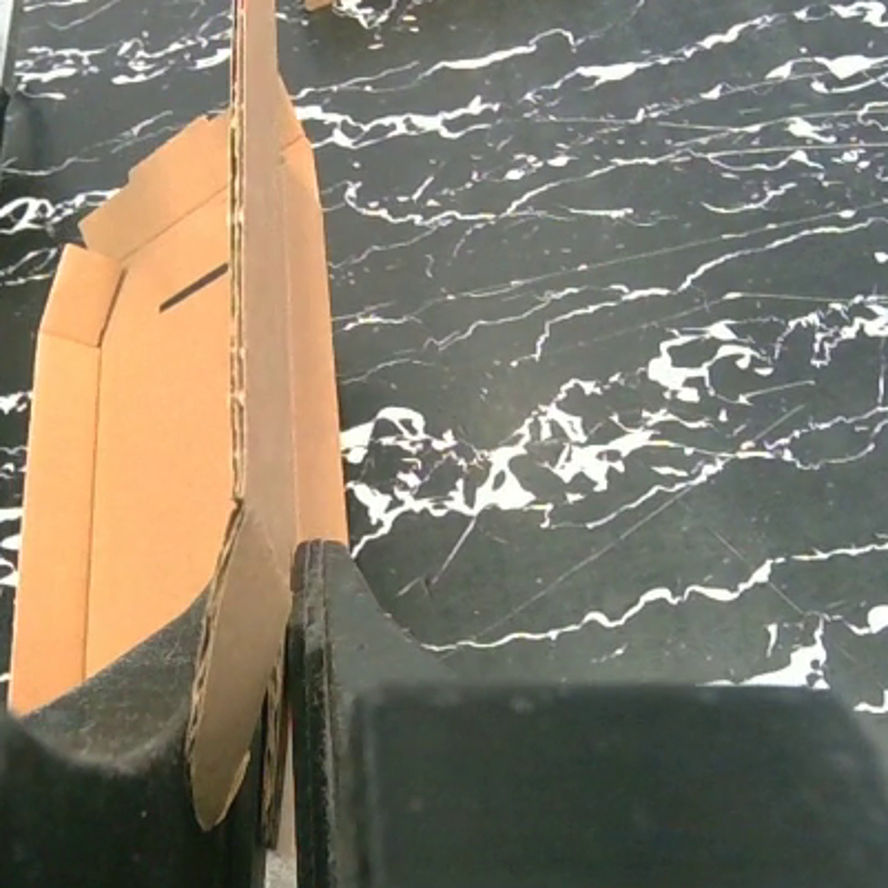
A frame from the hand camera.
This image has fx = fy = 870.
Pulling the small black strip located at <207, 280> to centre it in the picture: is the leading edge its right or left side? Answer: right
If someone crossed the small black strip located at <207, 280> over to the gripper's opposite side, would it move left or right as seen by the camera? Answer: right
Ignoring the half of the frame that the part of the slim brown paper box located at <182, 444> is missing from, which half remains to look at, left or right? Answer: left
